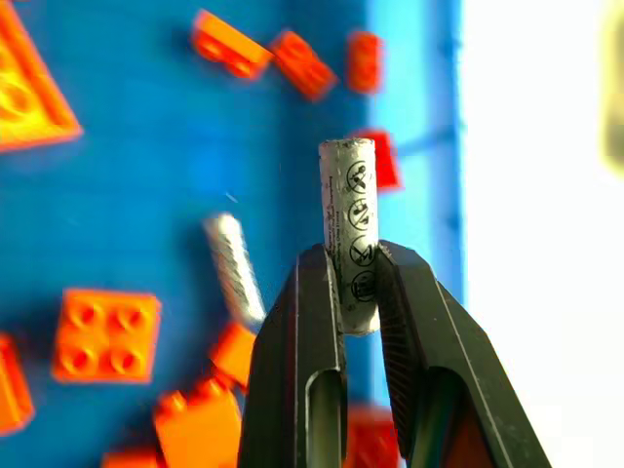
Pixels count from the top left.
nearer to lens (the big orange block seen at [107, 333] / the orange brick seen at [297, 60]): The big orange block
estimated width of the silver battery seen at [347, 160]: 0.013 m
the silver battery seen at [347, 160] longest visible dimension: 0.047 m
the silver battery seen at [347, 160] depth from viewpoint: 0.088 m
